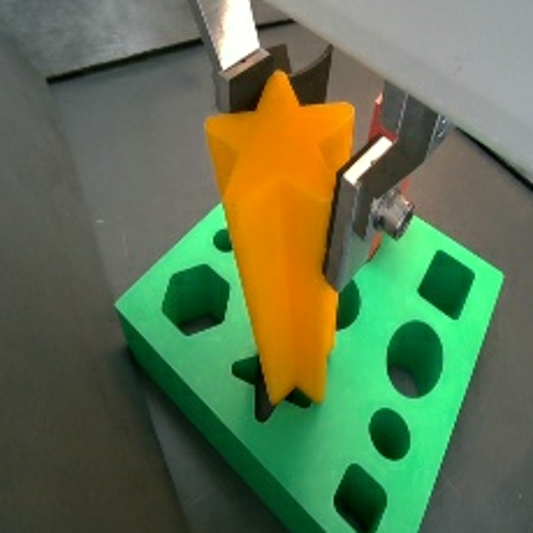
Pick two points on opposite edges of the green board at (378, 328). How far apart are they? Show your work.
Physical size ≈ 23.8 cm
Opposite edges: (231, 462), (465, 250)
Apparent size = √((465 − 231)² + (462 − 250)²) = 316 px
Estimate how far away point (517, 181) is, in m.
0.468
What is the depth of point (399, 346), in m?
0.298
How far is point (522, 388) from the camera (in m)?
0.315
